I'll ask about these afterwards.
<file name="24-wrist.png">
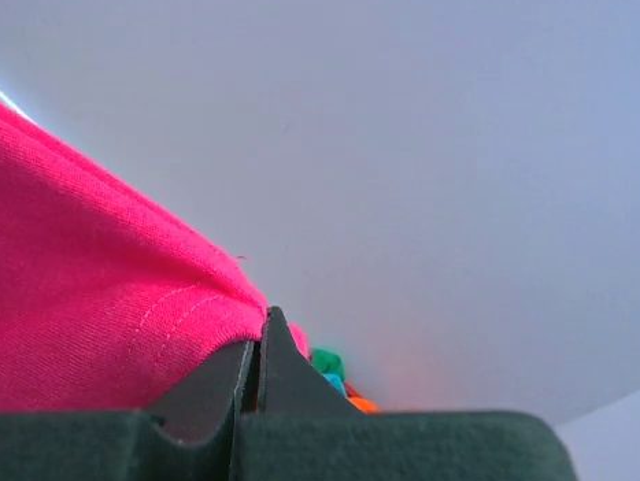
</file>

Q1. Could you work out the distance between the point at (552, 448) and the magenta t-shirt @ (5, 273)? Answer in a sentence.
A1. The point at (552, 448) and the magenta t-shirt @ (5, 273) are 0.135 metres apart.

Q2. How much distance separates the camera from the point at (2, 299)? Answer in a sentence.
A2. In camera coordinates, the point at (2, 299) has a depth of 0.132 metres.

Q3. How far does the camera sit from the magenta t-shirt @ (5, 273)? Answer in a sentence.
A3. The magenta t-shirt @ (5, 273) lies at roughly 0.130 metres from the camera.

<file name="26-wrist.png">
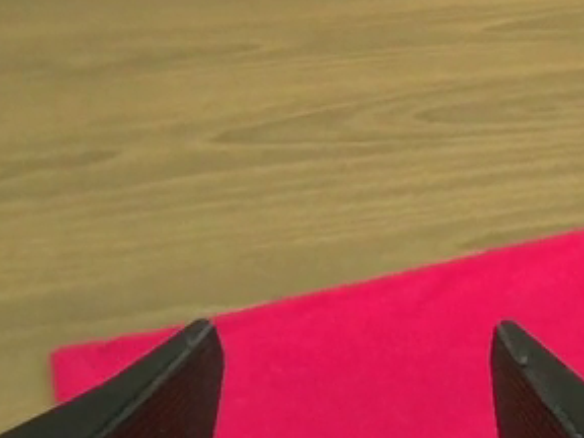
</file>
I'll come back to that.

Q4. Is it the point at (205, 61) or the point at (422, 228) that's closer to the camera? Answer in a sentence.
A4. In this photo, of the point at (205, 61) and the point at (422, 228), the one closer to the camera is the point at (422, 228).

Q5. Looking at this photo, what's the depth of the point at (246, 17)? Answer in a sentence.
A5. The range from the camera to the point at (246, 17) is 0.525 metres.

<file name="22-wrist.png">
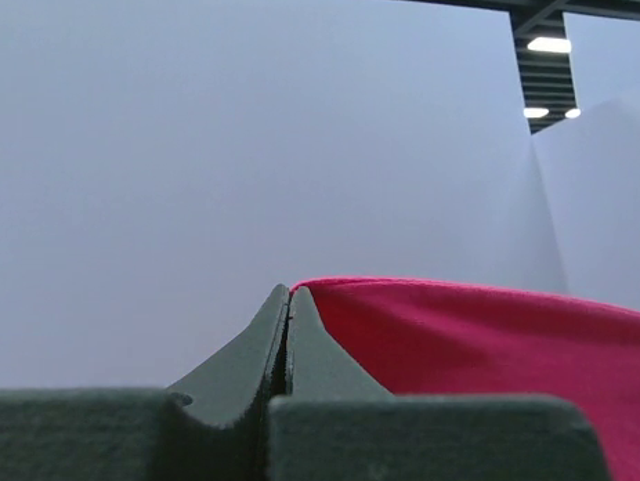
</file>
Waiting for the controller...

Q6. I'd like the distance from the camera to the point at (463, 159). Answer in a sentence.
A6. Along the camera's viewing axis, the point at (463, 159) is 1.043 metres out.

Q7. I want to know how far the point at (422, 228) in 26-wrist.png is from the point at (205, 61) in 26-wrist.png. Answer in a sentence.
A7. The straight-line distance between the point at (422, 228) in 26-wrist.png and the point at (205, 61) in 26-wrist.png is 0.177 metres.

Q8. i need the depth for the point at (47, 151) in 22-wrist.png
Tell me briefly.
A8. The point at (47, 151) in 22-wrist.png sits 0.767 metres from the camera.

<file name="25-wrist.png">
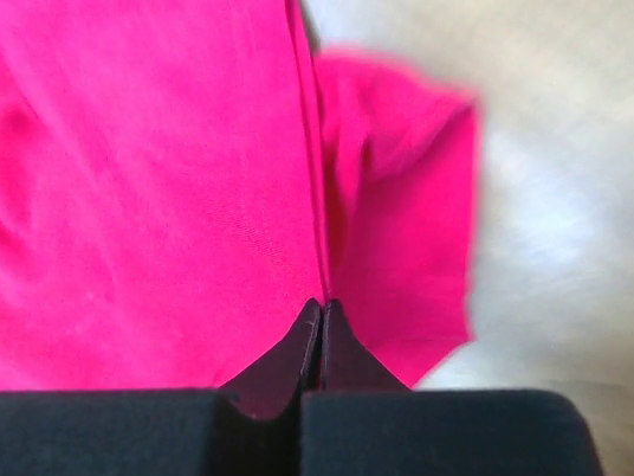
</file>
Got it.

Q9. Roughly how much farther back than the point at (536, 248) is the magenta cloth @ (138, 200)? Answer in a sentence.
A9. From the camera, the magenta cloth @ (138, 200) is more distant than the point at (536, 248) by 0.032 metres.

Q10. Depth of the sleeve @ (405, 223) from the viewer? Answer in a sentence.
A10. Seen from the camera, the sleeve @ (405, 223) lies at a depth of 0.175 metres.

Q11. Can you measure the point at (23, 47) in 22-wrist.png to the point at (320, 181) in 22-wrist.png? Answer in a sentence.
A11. From the point at (23, 47) in 22-wrist.png to the point at (320, 181) in 22-wrist.png it is 0.492 metres.

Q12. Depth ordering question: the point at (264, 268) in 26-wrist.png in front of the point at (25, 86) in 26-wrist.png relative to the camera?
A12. yes

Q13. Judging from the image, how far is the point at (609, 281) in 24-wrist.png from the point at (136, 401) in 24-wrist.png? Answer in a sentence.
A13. From the point at (609, 281) in 24-wrist.png to the point at (136, 401) in 24-wrist.png it is 0.636 metres.

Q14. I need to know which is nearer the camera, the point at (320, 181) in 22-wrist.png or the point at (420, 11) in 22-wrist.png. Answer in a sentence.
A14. Looking at the point at (320, 181) in 22-wrist.png and the point at (420, 11) in 22-wrist.png, what sits nearer the lens is the point at (320, 181) in 22-wrist.png.

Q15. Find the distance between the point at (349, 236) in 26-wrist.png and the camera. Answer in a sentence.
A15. The point at (349, 236) in 26-wrist.png is at a depth of 0.427 metres.

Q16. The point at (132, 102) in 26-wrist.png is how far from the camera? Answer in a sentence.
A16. The estimated depth of the point at (132, 102) in 26-wrist.png from the camera is 0.485 metres.

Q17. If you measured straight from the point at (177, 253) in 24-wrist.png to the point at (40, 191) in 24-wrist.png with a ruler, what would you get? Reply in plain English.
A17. Straight-line distance, the point at (177, 253) in 24-wrist.png to the point at (40, 191) in 24-wrist.png: 0.034 metres.

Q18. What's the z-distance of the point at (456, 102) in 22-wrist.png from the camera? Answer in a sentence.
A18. The point at (456, 102) in 22-wrist.png appears at a camera distance of 1.057 metres.

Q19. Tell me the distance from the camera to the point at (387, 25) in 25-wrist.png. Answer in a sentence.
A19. Looking through the camera, the point at (387, 25) in 25-wrist.png is about 0.166 metres away.

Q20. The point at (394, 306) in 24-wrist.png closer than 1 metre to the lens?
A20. yes

